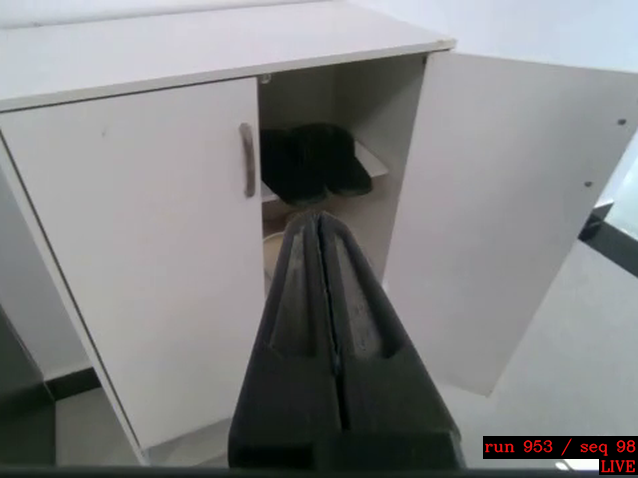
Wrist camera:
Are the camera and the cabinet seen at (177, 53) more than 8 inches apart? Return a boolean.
True
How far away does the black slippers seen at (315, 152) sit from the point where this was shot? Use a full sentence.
The black slippers seen at (315, 152) are at a depth of 28.9 inches.
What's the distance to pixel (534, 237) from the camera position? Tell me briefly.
The depth of pixel (534, 237) is 28.8 inches.
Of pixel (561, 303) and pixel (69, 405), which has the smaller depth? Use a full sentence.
Looking at pixel (561, 303) and pixel (69, 405), what sits nearer the lens is pixel (69, 405).
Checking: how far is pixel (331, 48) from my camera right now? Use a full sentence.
In this image, the depth of pixel (331, 48) is roughly 21.0 inches.
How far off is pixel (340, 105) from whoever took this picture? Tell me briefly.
Pixel (340, 105) lies at roughly 32.8 inches from the camera.
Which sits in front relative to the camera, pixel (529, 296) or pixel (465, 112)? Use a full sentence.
Between pixel (465, 112) and pixel (529, 296), the nearer to the camera turns out to be pixel (465, 112).
